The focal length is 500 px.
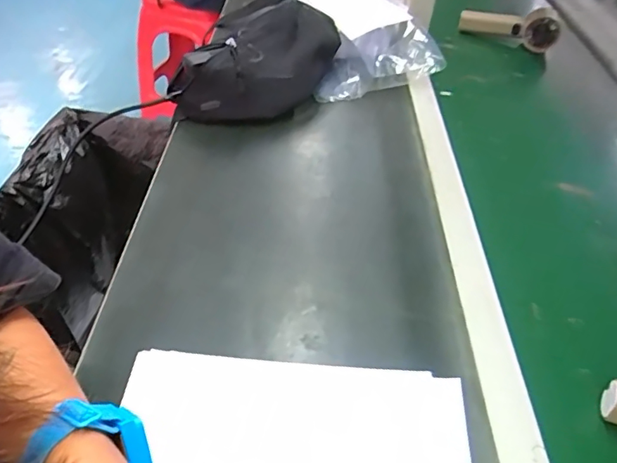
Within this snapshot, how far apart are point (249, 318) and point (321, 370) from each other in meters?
0.08

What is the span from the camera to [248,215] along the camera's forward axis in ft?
1.76

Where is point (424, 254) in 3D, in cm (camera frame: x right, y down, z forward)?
(10.7, 2.1, 46.5)

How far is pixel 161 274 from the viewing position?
18.15 inches

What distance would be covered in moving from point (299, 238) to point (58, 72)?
2076 millimetres

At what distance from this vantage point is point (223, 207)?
1.793 feet

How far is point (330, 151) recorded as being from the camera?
591 mm

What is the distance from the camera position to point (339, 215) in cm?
51.9

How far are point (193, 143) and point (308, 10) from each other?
0.30 m

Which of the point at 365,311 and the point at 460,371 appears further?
the point at 365,311

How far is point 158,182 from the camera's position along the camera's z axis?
1.848 feet

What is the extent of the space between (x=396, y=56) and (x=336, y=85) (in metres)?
0.09

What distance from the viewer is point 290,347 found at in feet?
1.31

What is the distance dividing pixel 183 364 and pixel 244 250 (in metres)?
0.14

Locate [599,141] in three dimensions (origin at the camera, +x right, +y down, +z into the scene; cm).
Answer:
(50.5, -15.7, 87.5)

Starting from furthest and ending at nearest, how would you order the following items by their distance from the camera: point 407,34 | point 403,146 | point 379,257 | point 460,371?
point 407,34
point 403,146
point 379,257
point 460,371

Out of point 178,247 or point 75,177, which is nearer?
point 178,247

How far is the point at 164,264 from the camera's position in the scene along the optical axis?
1.550 ft

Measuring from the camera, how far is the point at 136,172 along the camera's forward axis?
2.878 ft

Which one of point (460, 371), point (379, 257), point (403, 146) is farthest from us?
point (403, 146)

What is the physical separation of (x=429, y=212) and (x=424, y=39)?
0.31m

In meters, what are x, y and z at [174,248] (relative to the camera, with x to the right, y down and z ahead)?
(-0.132, 0.017, 0.493)

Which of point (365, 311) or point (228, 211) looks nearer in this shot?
point (365, 311)
